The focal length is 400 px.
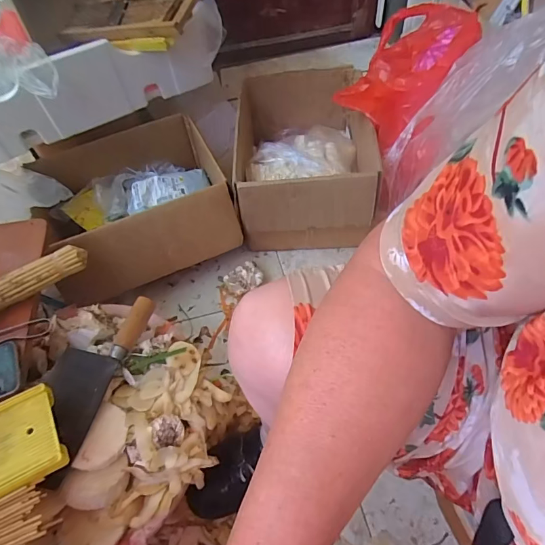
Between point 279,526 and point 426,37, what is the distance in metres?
1.163

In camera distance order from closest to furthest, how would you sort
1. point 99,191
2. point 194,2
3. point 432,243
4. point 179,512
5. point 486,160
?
point 486,160 → point 432,243 → point 179,512 → point 194,2 → point 99,191

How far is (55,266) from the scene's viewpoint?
57.4 centimetres

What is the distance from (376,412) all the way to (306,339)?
0.058m

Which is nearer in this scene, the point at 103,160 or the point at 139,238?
the point at 139,238

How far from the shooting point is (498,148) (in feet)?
0.579

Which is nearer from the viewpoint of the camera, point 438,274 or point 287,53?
point 438,274

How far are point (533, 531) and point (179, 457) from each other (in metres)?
0.438

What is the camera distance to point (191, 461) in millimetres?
529

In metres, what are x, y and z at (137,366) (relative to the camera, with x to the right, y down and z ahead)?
(-0.197, 0.137, 0.582)

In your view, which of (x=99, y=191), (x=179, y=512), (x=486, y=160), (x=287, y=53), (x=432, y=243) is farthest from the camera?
(x=287, y=53)

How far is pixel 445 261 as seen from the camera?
0.206 m

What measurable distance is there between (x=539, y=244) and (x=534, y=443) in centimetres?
9.0

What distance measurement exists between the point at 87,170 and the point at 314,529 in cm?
105.6

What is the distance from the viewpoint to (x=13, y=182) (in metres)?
0.846

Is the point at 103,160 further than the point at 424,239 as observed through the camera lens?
Yes

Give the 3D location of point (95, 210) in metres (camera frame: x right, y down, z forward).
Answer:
(-0.432, -0.151, 0.972)

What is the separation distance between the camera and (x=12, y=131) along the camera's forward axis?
824mm

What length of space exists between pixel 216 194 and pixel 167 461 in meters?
0.506

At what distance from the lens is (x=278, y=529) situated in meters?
0.182

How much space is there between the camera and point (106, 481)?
49.4 cm

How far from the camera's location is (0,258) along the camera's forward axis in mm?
654

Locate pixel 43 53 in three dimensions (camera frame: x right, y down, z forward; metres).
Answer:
(-0.437, -0.418, 0.763)
